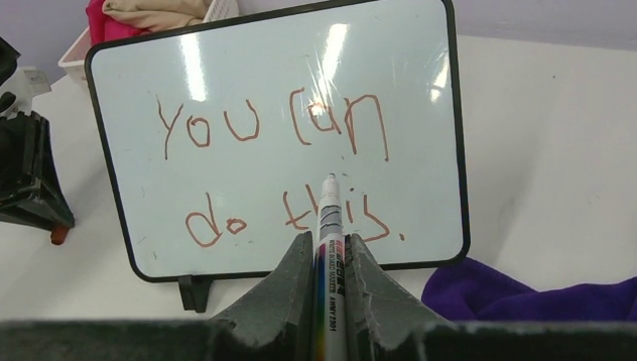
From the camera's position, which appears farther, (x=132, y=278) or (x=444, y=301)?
(x=132, y=278)

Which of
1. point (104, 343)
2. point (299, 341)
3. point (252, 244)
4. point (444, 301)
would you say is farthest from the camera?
point (252, 244)

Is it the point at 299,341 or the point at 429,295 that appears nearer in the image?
the point at 299,341

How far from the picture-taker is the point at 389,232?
0.348 meters

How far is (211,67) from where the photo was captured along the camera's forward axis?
0.349m

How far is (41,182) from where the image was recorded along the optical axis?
0.444 meters

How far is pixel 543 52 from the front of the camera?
56.8 centimetres

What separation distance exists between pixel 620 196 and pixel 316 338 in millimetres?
400

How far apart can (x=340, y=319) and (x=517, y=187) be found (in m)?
0.368

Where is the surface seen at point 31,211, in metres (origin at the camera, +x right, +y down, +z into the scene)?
(-0.290, 0.031, 0.449)

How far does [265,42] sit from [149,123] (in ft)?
0.395

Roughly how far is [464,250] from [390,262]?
0.194 ft

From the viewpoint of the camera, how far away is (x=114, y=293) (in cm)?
42.5

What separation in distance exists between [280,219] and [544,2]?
0.467m

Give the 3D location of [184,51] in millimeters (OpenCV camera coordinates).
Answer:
(-105, -101, 350)

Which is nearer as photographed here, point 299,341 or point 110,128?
point 299,341

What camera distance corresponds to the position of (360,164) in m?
0.341

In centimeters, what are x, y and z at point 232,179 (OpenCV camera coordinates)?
(-7.1, 0.0, 36.6)

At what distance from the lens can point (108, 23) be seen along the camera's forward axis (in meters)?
0.687

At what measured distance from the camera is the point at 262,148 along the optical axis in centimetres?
35.5

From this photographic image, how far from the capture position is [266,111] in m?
0.348

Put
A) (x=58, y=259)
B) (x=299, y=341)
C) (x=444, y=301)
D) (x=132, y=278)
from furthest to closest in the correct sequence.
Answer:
1. (x=58, y=259)
2. (x=132, y=278)
3. (x=444, y=301)
4. (x=299, y=341)

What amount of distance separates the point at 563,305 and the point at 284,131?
0.243m
